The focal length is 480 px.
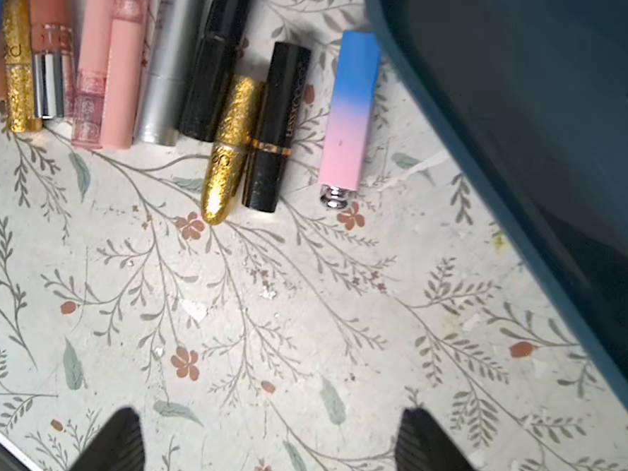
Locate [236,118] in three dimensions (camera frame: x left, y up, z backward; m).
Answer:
(0.039, 0.055, -0.231)

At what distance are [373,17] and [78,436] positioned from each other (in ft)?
0.925

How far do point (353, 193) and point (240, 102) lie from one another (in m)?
0.073

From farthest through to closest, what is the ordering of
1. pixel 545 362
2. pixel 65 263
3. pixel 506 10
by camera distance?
1. pixel 65 263
2. pixel 545 362
3. pixel 506 10

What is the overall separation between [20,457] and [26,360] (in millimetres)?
61

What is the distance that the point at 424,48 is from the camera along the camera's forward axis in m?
0.224

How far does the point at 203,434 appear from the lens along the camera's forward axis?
11.24 inches

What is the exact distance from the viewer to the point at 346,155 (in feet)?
0.738

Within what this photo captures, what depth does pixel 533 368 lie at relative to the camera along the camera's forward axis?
25.3 cm

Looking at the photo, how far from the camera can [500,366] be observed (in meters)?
0.255

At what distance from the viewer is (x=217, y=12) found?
22.0cm

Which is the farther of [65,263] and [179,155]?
[65,263]

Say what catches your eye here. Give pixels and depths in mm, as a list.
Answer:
- blue-and-pink tube (347, 111): 221 mm

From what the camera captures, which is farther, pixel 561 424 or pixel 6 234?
pixel 6 234

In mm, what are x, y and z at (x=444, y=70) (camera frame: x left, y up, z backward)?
(-62, 75, -226)

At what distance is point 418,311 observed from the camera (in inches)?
10.04

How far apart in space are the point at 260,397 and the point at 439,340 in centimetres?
10.2

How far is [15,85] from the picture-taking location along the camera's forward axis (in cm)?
24.0
